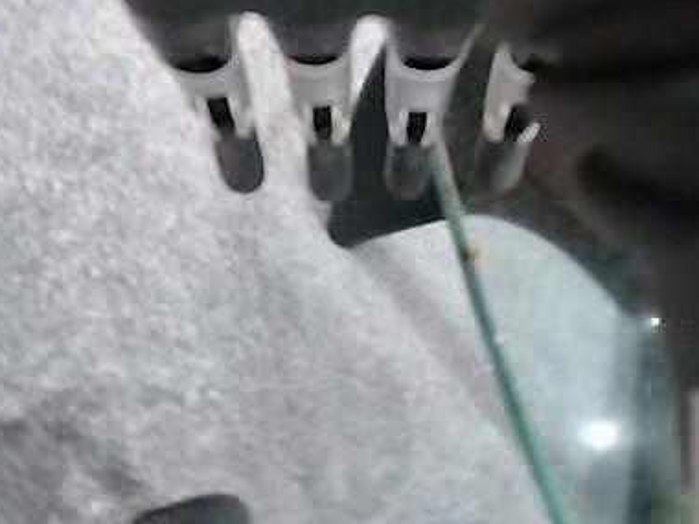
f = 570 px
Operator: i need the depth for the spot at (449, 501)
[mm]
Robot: Somewhere near 658 millimeters.
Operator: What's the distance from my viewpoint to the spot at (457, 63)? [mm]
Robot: The camera is 118 millimeters from the spot at (457, 63).
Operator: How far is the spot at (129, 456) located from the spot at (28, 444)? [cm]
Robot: It's about 8.9 centimeters.
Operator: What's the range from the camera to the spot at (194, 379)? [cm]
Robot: Around 60.2 centimeters.
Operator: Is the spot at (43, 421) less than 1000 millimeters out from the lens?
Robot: Yes
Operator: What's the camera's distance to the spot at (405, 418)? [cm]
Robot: It's roughly 67.3 centimeters from the lens.
